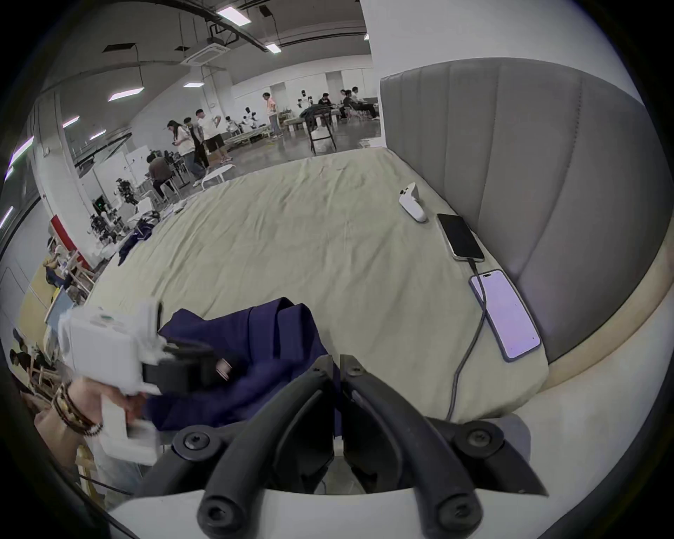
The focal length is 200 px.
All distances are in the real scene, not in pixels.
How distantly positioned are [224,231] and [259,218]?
126 millimetres

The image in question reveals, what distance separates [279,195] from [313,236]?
1.012 ft

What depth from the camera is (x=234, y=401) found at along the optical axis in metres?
0.202

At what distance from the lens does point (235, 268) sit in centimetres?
42.5

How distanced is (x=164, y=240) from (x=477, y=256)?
3.498ft

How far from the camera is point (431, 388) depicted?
0.674 feet

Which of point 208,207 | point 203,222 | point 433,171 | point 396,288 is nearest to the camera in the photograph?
point 396,288

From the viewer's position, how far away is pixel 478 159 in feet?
0.931

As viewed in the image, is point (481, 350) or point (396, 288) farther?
point (396, 288)

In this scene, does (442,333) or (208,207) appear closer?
(442,333)

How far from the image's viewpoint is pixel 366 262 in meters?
0.371

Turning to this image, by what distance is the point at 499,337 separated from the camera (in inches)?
8.48

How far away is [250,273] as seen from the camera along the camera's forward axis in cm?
40.4

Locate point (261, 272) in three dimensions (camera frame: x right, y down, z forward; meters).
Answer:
(-0.159, 0.004, 0.401)

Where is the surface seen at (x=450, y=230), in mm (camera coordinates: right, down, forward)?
(246, -87, 383)

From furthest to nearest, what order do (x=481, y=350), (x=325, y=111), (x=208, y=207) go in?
(x=325, y=111)
(x=208, y=207)
(x=481, y=350)

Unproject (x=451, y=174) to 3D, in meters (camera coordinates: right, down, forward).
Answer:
(0.282, -0.236, 0.402)

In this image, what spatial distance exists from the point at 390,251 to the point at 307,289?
6.95 inches

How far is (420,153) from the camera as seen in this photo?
0.539 meters

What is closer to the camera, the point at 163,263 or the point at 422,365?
the point at 422,365

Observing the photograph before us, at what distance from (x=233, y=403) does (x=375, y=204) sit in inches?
20.47

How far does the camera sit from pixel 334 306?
318 millimetres

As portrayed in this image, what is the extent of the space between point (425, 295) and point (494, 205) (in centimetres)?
21.9
